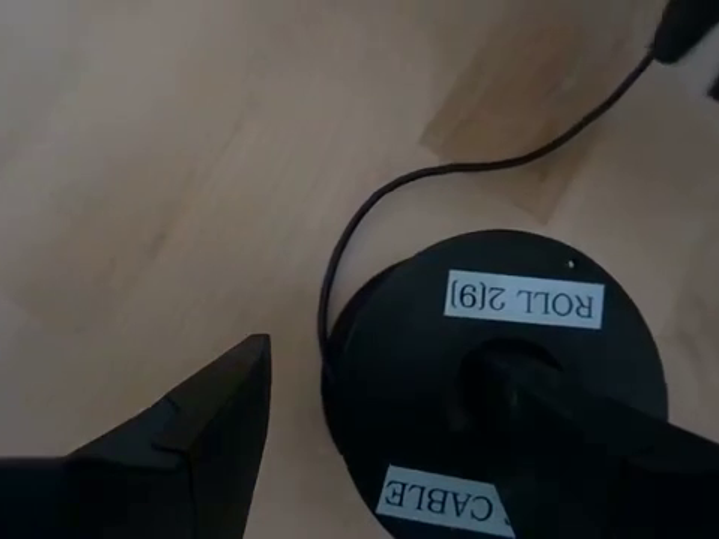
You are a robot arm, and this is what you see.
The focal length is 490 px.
distance from camera to the spool located at (498, 360) (centimeters)? A rough figure will do.
Answer:
9
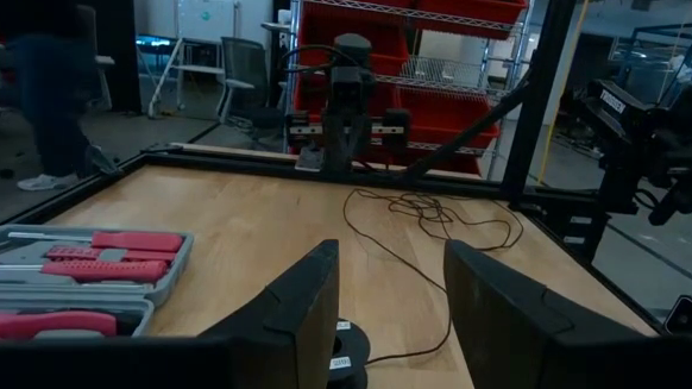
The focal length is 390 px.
distance from camera to the spot at pixel (620, 8) (centimeters)? A rough figure will do.
Answer:
417
